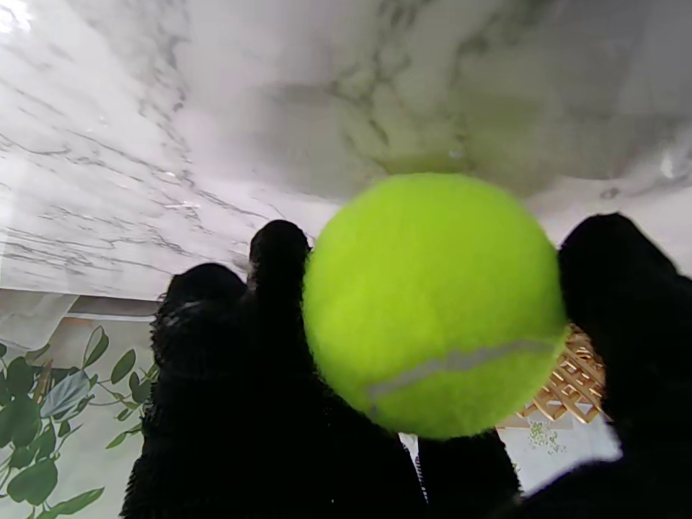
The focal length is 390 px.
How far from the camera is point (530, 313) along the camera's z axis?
74mm

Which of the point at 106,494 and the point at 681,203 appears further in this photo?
the point at 106,494

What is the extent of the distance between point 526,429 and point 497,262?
2.511 ft

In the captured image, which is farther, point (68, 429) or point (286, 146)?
point (68, 429)

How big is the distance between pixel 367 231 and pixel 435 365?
0.030m

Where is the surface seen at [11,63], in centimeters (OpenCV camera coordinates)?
(-6.6, -3.9, 8.1)

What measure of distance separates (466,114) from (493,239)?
0.027m

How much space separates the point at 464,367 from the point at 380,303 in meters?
0.020

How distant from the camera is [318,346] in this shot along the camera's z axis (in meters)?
0.084

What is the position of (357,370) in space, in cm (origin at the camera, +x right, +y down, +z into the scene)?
(0.2, 2.2, 7.9)

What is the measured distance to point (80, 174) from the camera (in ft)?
0.437

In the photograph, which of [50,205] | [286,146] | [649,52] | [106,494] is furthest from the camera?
[106,494]

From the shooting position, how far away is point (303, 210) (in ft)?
0.480

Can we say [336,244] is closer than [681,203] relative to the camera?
Yes

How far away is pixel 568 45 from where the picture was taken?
61mm

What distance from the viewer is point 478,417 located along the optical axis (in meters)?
0.079

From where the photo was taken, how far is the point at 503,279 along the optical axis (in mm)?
74

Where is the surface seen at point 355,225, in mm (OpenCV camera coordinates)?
(2, -7, 83)

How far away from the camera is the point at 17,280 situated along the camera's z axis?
42.9 centimetres

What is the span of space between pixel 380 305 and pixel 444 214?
2.2cm

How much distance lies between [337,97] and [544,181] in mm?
62

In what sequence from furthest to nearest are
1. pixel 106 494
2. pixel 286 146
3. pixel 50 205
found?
1. pixel 106 494
2. pixel 50 205
3. pixel 286 146

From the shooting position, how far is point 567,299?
7.7 cm
